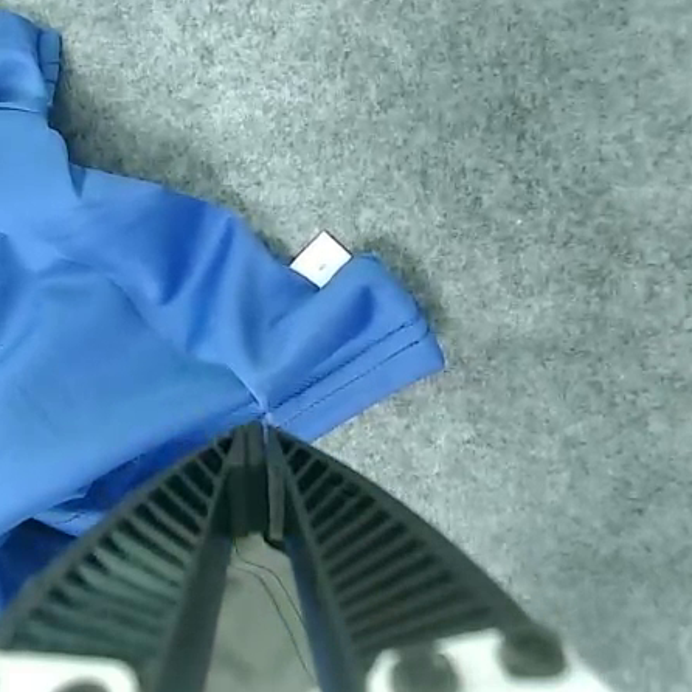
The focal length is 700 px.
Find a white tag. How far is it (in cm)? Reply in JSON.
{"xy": [321, 259], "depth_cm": 22.9}
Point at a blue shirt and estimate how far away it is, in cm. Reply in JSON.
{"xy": [13, 295], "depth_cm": 21.1}
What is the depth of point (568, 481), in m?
0.24
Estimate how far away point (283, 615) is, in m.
0.24
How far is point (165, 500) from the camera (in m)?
0.11
